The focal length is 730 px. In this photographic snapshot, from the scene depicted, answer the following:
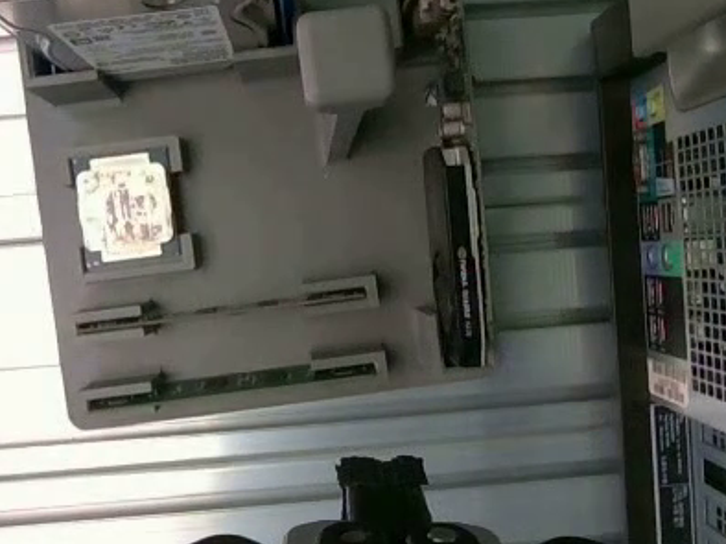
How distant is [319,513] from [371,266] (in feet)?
0.418

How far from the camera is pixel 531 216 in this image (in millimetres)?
372

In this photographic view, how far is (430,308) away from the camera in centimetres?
34.7

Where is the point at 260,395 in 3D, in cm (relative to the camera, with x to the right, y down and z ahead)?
(-5.0, 6.0, 35.3)

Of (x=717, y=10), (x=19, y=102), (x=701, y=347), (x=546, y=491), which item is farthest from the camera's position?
(x=546, y=491)

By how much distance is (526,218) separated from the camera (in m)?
0.371

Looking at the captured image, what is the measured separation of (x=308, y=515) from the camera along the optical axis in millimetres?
366

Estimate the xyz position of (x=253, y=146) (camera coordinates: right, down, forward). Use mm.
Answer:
(-53, -61, 350)

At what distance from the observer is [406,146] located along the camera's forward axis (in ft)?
1.164

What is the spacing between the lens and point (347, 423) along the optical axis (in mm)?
365

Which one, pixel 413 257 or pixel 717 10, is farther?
pixel 413 257

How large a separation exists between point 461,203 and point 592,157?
0.120 metres

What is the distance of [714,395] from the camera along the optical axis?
303 millimetres

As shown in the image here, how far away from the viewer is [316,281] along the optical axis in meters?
0.348

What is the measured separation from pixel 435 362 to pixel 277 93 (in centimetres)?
15.0

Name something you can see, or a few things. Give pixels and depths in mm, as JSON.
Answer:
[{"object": "square processor", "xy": [131, 207], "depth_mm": 335}, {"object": "upright expansion card", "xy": [457, 255], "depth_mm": 287}, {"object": "silver hard drive", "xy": [126, 6], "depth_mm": 244}]

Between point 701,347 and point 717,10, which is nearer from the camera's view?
point 717,10

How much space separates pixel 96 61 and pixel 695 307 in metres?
0.275
